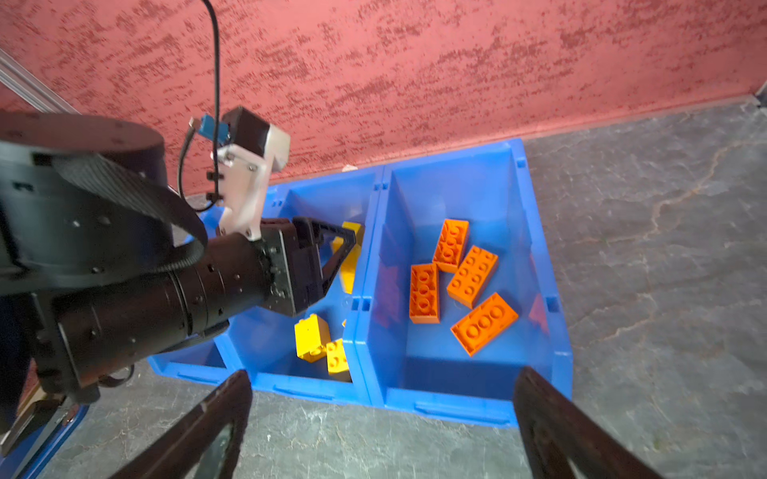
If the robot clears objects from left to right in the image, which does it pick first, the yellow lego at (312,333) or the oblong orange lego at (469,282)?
the yellow lego
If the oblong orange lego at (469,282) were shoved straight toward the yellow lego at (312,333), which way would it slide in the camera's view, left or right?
left
